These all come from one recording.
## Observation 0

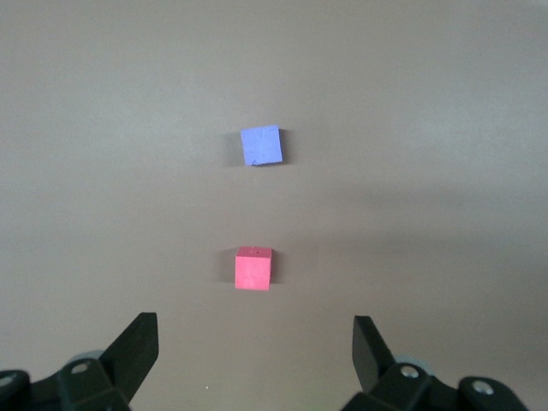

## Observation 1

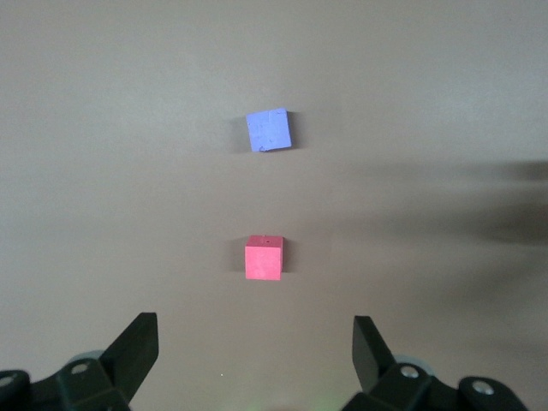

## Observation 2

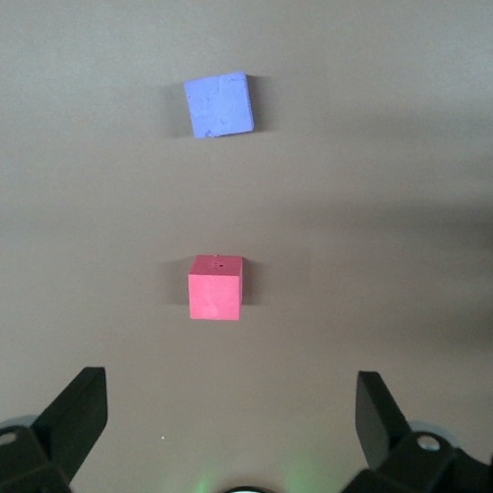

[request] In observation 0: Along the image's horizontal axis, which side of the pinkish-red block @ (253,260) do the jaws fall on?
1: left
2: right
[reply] 2
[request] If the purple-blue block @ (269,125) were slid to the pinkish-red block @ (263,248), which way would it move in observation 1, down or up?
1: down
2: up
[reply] 1
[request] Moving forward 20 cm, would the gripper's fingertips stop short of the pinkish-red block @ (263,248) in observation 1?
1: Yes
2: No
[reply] 1
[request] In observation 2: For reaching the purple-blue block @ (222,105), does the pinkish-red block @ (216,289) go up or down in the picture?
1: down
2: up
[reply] 2
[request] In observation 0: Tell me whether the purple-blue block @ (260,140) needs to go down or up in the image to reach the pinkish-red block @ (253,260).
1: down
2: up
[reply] 1
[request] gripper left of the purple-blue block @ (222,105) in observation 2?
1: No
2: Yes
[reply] 1
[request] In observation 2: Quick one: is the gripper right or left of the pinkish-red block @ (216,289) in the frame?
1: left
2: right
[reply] 2
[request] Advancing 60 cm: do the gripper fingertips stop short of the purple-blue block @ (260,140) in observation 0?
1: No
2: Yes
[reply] 1
